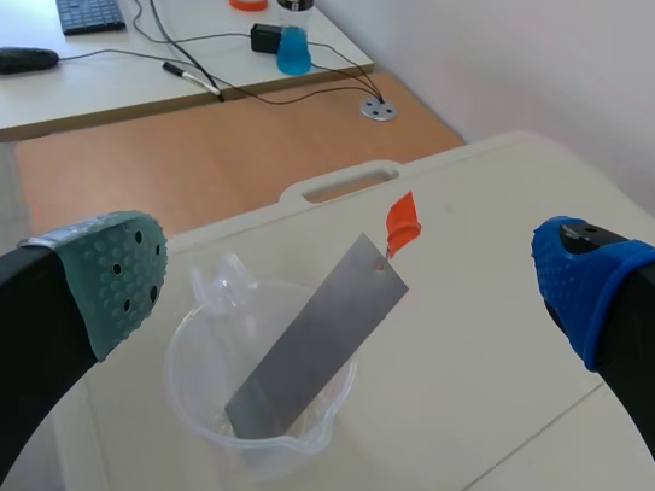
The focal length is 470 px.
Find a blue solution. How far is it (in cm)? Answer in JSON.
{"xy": [293, 57], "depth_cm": 93.3}
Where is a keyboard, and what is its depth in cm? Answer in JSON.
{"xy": [87, 5], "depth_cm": 96.7}
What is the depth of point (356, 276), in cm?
25.1
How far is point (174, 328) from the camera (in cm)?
32.9
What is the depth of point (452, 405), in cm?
32.4
